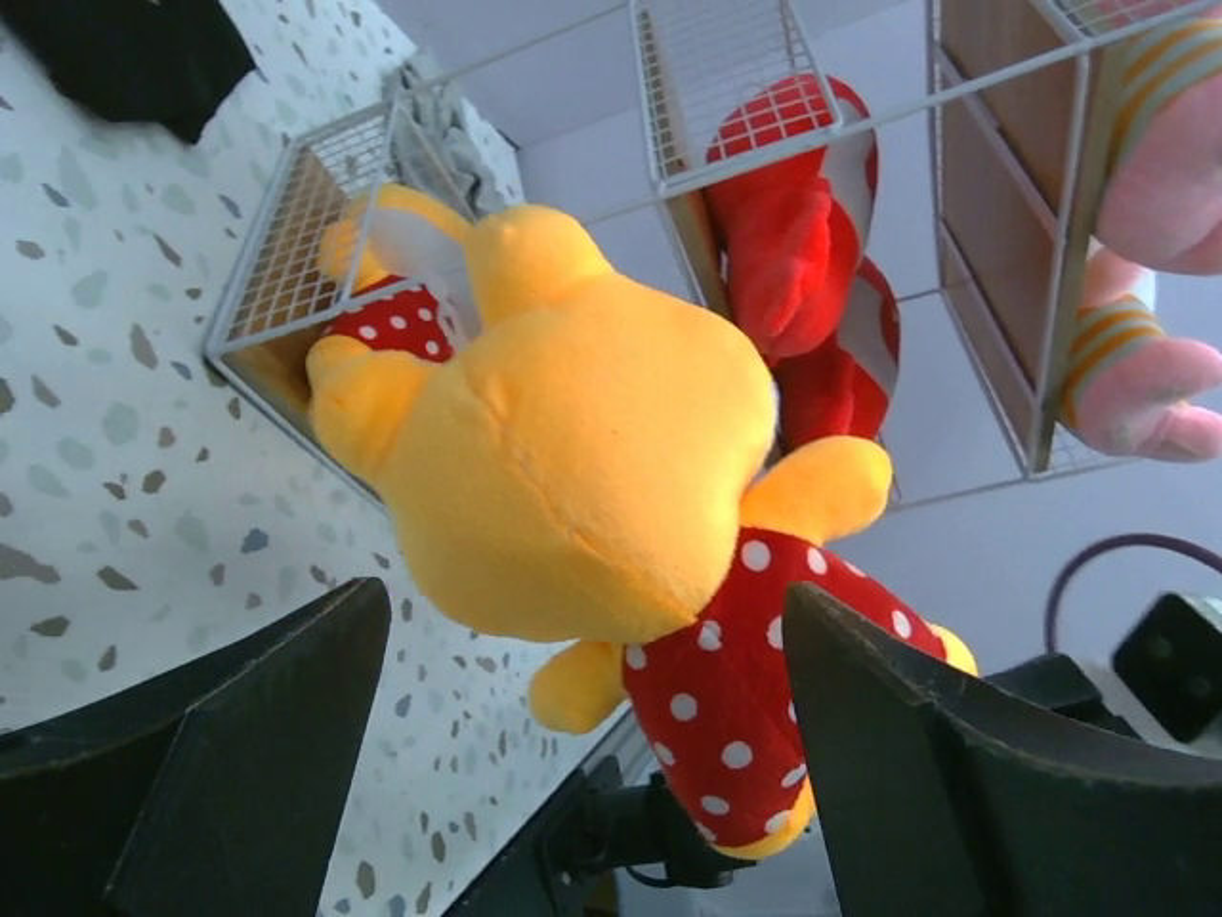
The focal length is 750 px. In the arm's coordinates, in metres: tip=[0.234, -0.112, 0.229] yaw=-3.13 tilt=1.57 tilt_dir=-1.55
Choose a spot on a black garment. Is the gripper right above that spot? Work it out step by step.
Black garment: at (159, 62)
Going straight down, the gripper lands: left of the picture
Error right in the picture ≈ -0.073 m (as if seen from straight overhead; perspective puts the point's pixel right of the landing spot)
Error up in the picture ≈ 0.303 m
Picture right, in the arm's axes = (cos(yaw), sin(yaw)) = (cos(-3.13), sin(-3.13)) = (-1.000, -0.012)
Picture up, in the arm's axes = (-sin(yaw), cos(yaw)) = (0.012, -1.000)
Move = error right × picture right + error up × picture up = -0.073 × (-1.000, -0.012) + 0.303 × (0.012, -1.000) = (0.077, -0.302) m
Target = tip + move = (0.234, -0.112) + (0.077, -0.302) = (0.311, -0.414) m
Length of the move = √(0.077² + (-0.302)²) = 0.312 m
Lined up (within 0.02 m)? 0.312 ≥ 0.02, so no
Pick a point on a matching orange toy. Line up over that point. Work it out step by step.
Matching orange toy: at (569, 478)
Going straight down, the gripper lands: left of the picture
Error right in the picture ≈ -0.003 m
Error up in the picture ≈ 0.028 m
Picture right, in the arm's axes = (cos(yaw), sin(yaw)) = (cos(-3.13), sin(-3.13)) = (-1.000, -0.012)
Picture up, in the arm's axes = (-sin(yaw), cos(yaw)) = (0.012, -1.000)
Move = error right × picture right + error up × picture up = -0.003 × (-1.000, -0.012) + 0.028 × (0.012, -1.000) = (0.003, -0.028) m
Target = tip + move = (0.234, -0.112) + (0.003, -0.028) = (0.237, -0.140) m
Length of the move = √(0.003² + (-0.028)²) = 0.028 m
Lined up already (within 0.02 m)? 0.028 ≥ 0.02, so no
